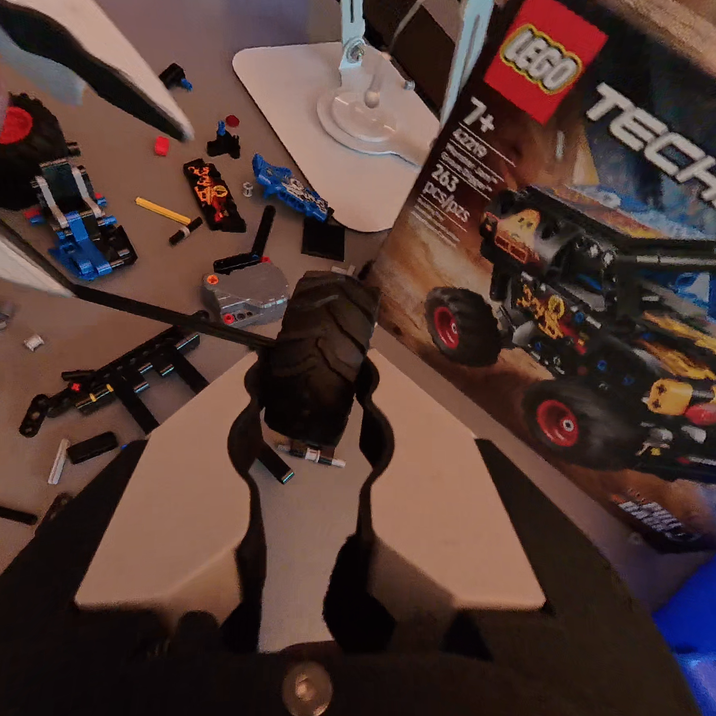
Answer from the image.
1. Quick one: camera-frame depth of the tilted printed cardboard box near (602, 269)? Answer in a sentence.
The distance from the camera to the tilted printed cardboard box near (602, 269) comes out to 20.1 cm.
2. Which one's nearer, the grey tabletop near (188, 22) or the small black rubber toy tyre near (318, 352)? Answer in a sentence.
Between the grey tabletop near (188, 22) and the small black rubber toy tyre near (318, 352), the lens is nearest to the small black rubber toy tyre.
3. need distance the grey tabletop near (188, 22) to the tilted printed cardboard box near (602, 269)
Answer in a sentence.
The direct distance between the grey tabletop near (188, 22) and the tilted printed cardboard box near (602, 269) works out to 43.2 cm.
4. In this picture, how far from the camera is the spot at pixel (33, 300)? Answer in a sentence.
The image puts the spot at pixel (33, 300) at a depth of 23.5 cm.
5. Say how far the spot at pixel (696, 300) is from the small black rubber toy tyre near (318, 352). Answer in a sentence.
The real-world distance between the spot at pixel (696, 300) and the small black rubber toy tyre near (318, 352) is approximately 16.1 cm.
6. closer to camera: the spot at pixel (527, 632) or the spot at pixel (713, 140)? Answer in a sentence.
Of the spot at pixel (527, 632) and the spot at pixel (713, 140), the camera is closer to the spot at pixel (527, 632).
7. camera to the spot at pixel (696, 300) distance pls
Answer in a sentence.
The camera is separated from the spot at pixel (696, 300) by 18.8 cm.
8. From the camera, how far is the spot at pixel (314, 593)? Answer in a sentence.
The image puts the spot at pixel (314, 593) at a depth of 21.1 cm.
